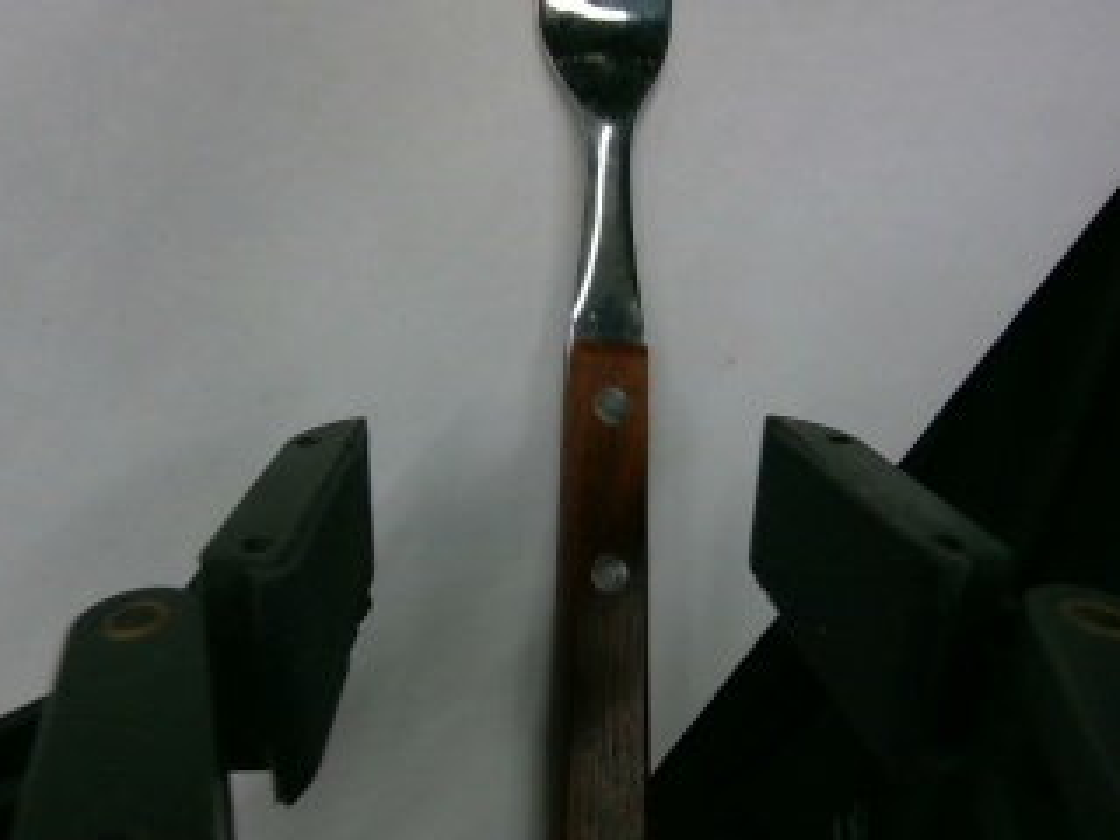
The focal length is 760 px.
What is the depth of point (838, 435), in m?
0.093
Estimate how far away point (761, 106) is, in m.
0.138
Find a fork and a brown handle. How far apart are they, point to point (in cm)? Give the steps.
Fork: at (603, 36), depth ≈ 13.3 cm
Brown handle: at (603, 439), depth ≈ 12.1 cm
Gap in the image plane ≈ 7.1 cm
Depth gap = 13.3 − 12.1 = 1.2 cm
Straight-line distance = √(gap in the image plane² + depth gap²) = √(7.1² + 1.2²) = 7.2 cm
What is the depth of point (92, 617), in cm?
6.3
